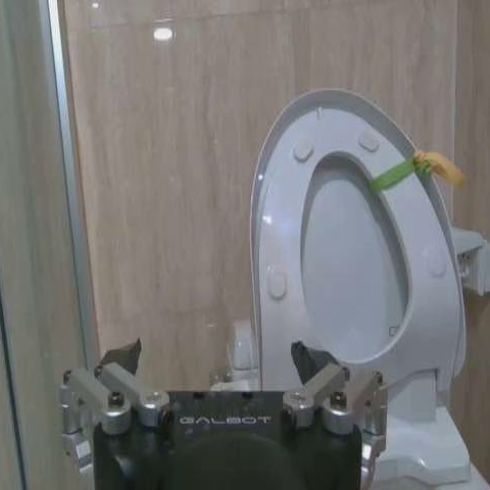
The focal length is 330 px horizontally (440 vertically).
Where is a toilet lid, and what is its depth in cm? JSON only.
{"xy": [356, 264], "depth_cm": 66.6}
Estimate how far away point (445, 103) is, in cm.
92.9
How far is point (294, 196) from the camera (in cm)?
62.8
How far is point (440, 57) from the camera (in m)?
0.915
